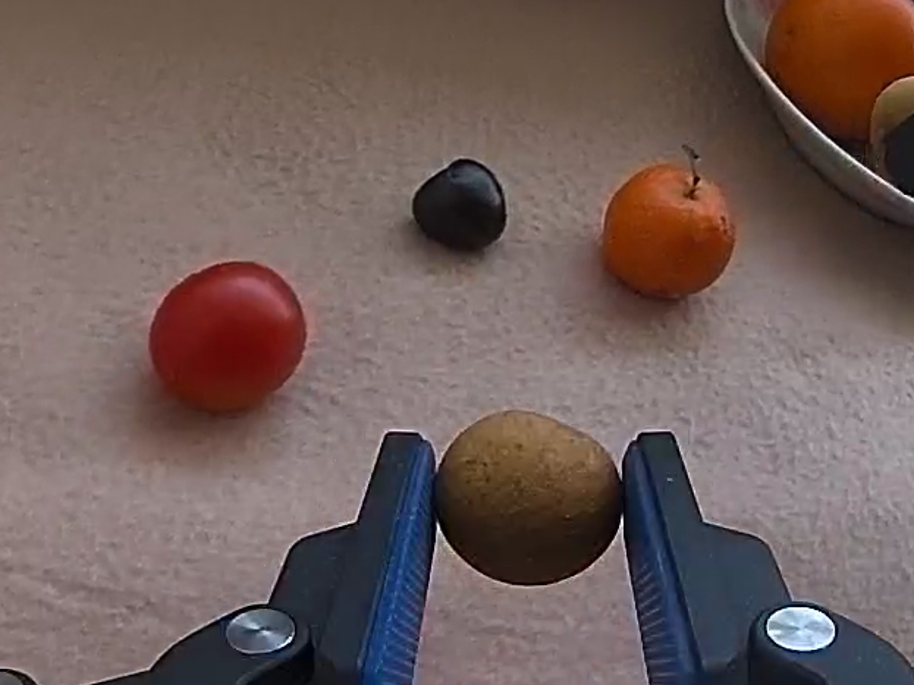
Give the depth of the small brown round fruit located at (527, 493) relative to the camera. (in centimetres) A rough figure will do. Roughly 11 cm.
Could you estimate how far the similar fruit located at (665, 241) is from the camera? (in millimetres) Roughly 237 mm from the viewpoint.
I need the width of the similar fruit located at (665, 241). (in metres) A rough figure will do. 0.04 m or so.
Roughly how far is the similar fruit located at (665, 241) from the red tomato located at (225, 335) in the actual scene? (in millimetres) 118 mm
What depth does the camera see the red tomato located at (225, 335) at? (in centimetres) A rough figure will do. Its depth is about 17 cm.
